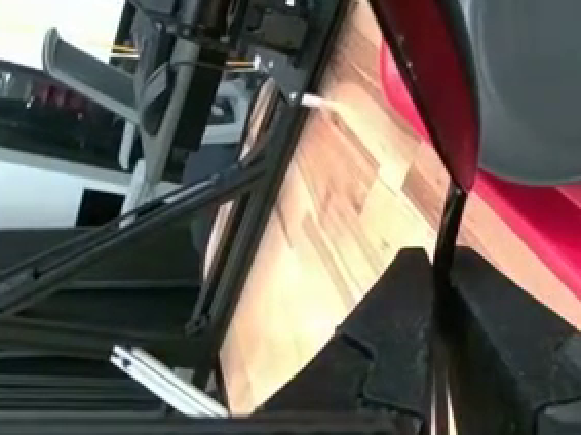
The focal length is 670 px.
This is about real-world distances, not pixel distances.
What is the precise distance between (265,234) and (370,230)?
0.752 feet

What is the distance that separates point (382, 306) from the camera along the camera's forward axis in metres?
0.081

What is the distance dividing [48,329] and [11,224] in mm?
3067

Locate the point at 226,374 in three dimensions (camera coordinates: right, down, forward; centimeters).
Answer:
(-6.2, 16.2, 71.9)

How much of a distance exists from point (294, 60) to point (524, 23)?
12.77 inches

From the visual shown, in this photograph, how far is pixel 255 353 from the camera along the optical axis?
64.6cm

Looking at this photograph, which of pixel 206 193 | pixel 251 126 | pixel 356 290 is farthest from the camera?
pixel 251 126

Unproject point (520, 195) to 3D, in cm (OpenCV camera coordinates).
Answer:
(10.9, -1.0, 30.2)

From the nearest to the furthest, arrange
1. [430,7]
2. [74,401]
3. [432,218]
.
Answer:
1. [430,7]
2. [432,218]
3. [74,401]

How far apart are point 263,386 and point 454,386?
1.772 feet

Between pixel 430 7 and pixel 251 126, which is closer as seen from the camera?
pixel 430 7

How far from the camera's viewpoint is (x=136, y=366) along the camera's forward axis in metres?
0.711

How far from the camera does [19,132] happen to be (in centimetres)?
357.2

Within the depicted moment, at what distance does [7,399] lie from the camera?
291.0 centimetres

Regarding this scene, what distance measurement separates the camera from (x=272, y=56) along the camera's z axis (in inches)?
26.81

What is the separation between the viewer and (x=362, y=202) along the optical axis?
494 mm

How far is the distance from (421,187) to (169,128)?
25.85 inches

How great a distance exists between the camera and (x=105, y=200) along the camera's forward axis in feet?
11.955

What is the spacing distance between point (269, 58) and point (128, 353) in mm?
337

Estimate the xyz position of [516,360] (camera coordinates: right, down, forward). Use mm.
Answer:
(23, 15, 67)

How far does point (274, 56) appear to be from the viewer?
26.59 inches

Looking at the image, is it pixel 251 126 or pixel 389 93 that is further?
pixel 251 126
